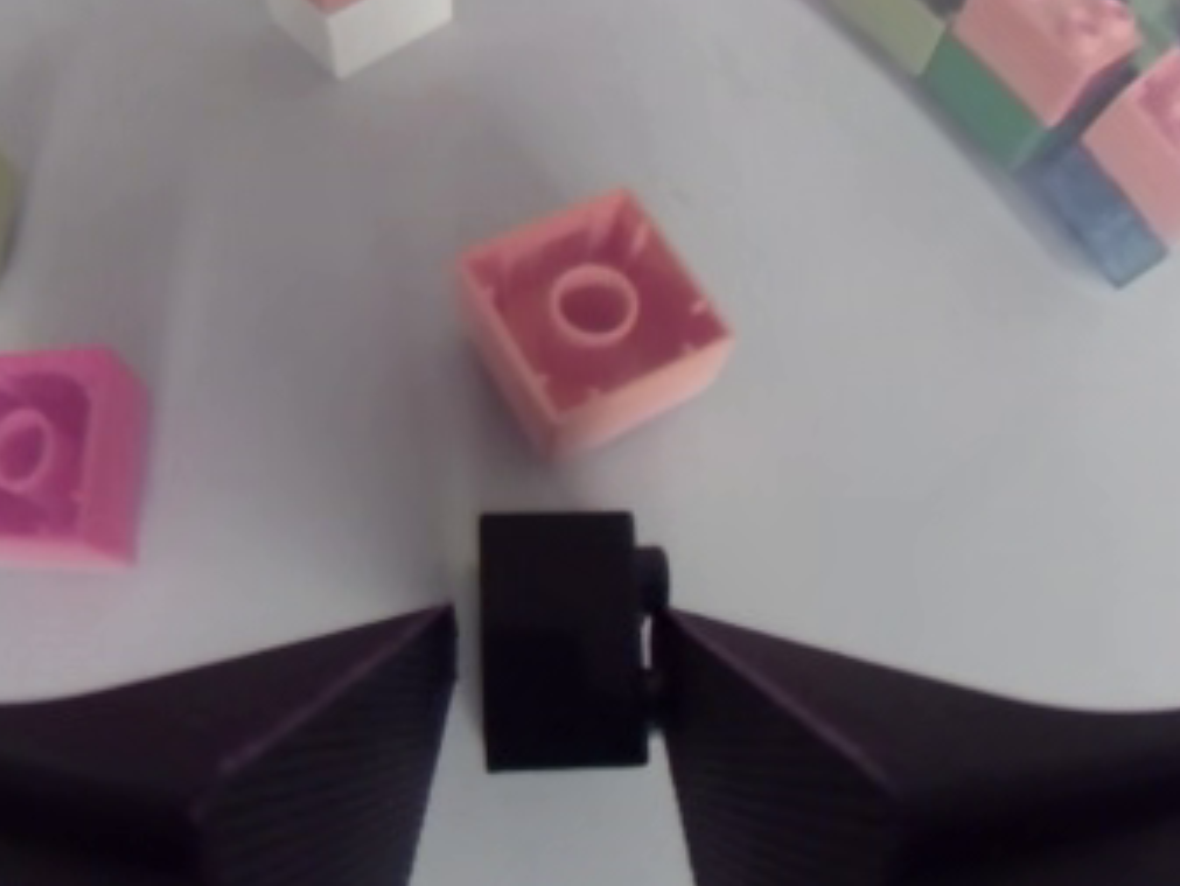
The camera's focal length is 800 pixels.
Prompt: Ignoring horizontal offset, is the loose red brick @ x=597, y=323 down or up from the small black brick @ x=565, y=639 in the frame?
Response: up

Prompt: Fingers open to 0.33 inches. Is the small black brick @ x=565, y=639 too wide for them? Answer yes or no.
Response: yes

